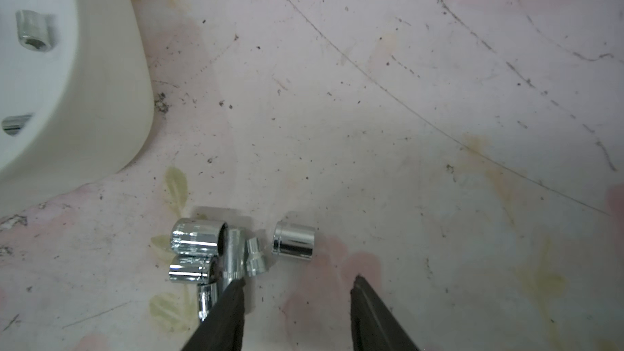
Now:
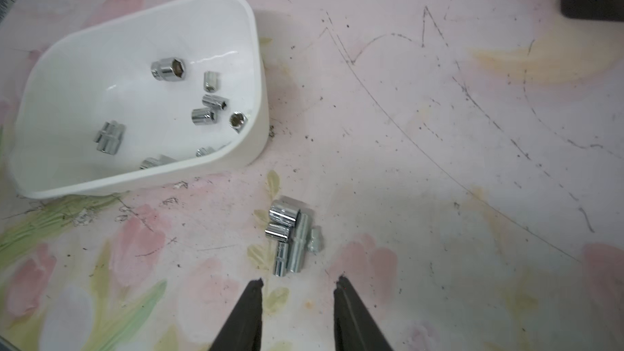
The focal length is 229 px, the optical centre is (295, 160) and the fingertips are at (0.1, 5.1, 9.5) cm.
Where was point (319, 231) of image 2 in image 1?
[262, 248]
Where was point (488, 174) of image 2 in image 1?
[484, 116]
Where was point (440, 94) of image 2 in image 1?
[409, 10]
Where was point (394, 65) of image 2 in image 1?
out of view
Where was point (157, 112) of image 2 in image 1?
out of view
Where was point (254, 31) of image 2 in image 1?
out of view
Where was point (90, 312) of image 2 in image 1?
out of view
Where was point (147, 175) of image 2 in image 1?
out of view
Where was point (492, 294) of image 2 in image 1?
[509, 283]
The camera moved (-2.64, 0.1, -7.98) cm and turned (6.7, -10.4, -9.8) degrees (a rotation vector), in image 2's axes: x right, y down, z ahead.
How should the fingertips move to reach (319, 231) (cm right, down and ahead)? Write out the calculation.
Same point in image 1: (262, 248)
Lens distortion: small
With the camera's turn undone = (262, 248) rotated by (-6.7, 10.4, 9.8) degrees = (286, 275)
Disparity in y = 275 − 231 = 44 px
Pixels from centre = 275 − 160 = 115 px
Depth = (focal length × move down − pixels from centre × move ahead) / disparity = (229 × 0.1 − 115 × (-7.98)) / 44 = (22.9 − (-917.7)) / 44 = 940.6 / 44 = 21.4 cm
Right of the camera ≈ 2.3 cm
Down from the camera ≈ 6.1 cm
From the fingertips = (right, down, depth) − fingertips = (2.3, 6.1, 21.4) − (0.1, 5.1, 9.5) = (2.2, 1.0, 11.9) cm
Is that point where the fingertips would close? no
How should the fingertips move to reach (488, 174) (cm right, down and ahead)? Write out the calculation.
Same point in image 1: (484, 116)
Lens distortion: small
With the camera's turn undone = (484, 116) rotated by (-6.7, 10.4, 9.8) degrees = (569, 180)
Disparity in x = 569 − 488 = 81 px
Pixels from centre = 569 − 295 = 274 px
Depth = (focal length × move right − pixels from centre × move ahead) / disparity = (229 × (-2.64) − 274 × (-7.98)) / 81 = (-604.56 − (-2186.52)) / 81 = 1581.96 / 81 = 19.5 cm
Right of the camera = (x − centre x) × depth / focal length = (488 − 295) × 19.5 / 229 = 16.4 cm
Down from the camera = (y − centre y) × depth / focal length = (174 − 160) × 19.5 / 229 = 1.2 cm
From the fingertips = (right, down, depth) − fingertips = (16.4, 1.2, 19.5) − (0.1, 5.1, 9.5) = (16.3, -3.9, 10.0) cm
Is that point where the fingertips would close? no
